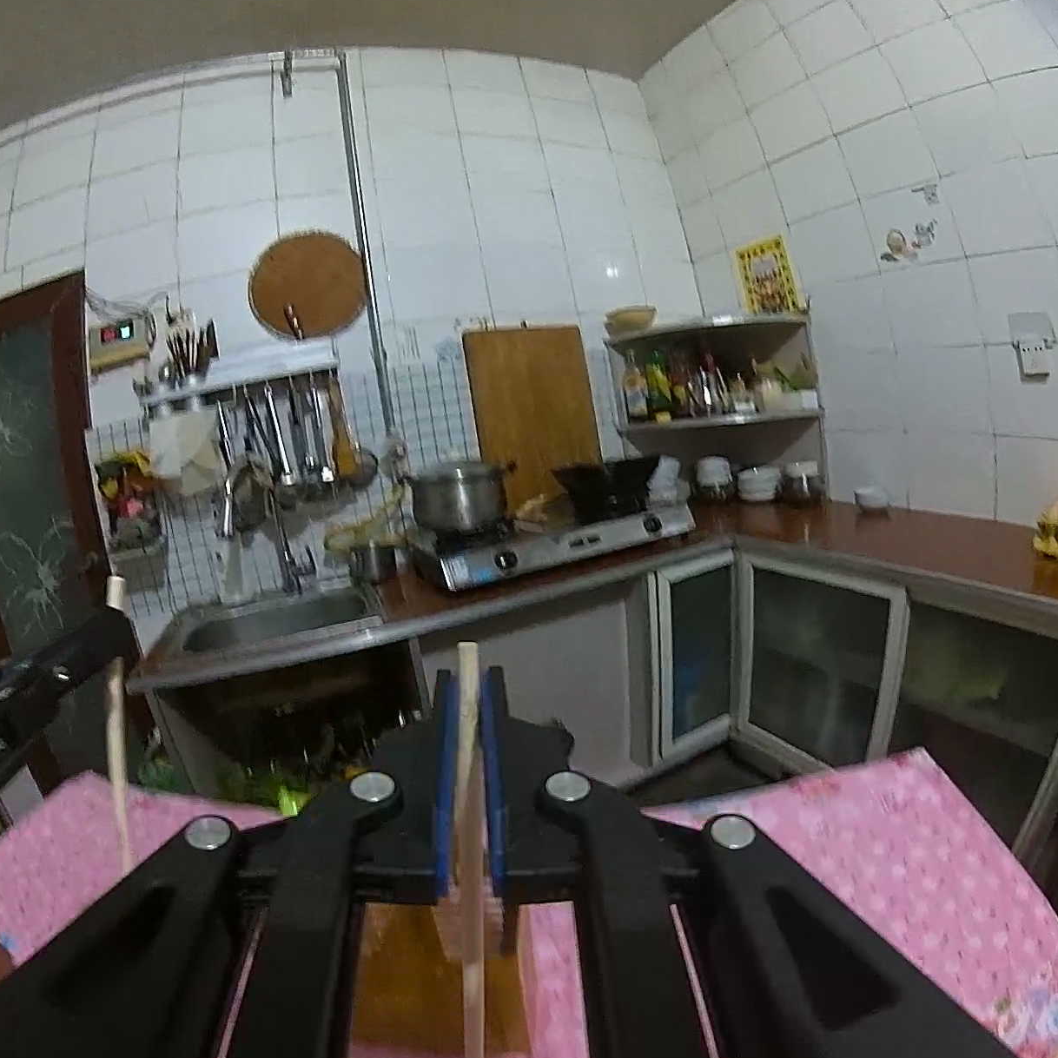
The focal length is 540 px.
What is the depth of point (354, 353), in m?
1.51
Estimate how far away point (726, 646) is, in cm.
138.9
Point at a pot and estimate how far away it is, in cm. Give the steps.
Position in the image: (452, 496)
Endpoints: (412, 494), (506, 498)
Size in the image = sqrt((506 - 412)^2 + (498 - 494)^2) = 94 px
True size ≈ 23.5 cm
Distance from the camera = focal length * true size / size in the image = 540 * 23.5 / 94 = 135.0 cm
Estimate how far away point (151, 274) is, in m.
1.29
